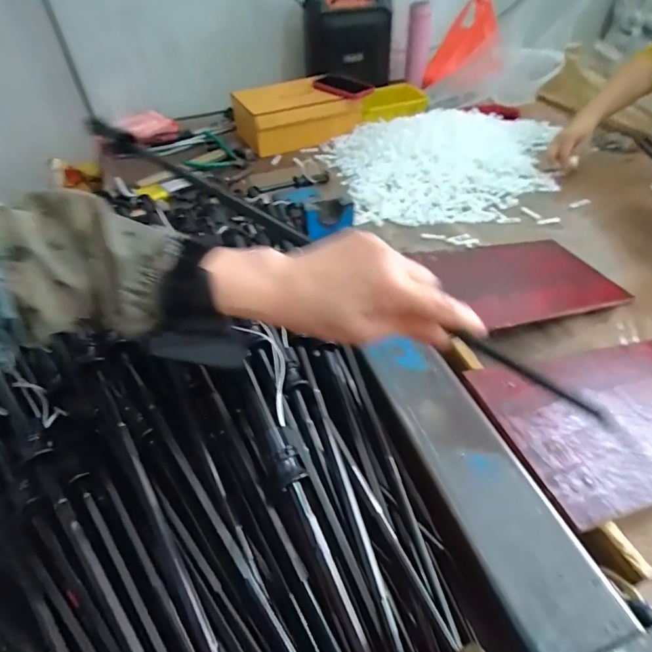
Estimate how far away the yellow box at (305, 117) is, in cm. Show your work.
Edge pixels: (234, 122), (363, 97)
Real size ≈ 33.0 cm
Size in the image = √((363 - 234)² + (122 - 97)²) = 131 px
Focal length ≈ 410 px
Distance = focal length × real size / size in the image = 410 × 33.0 / 131 = 103.3 cm
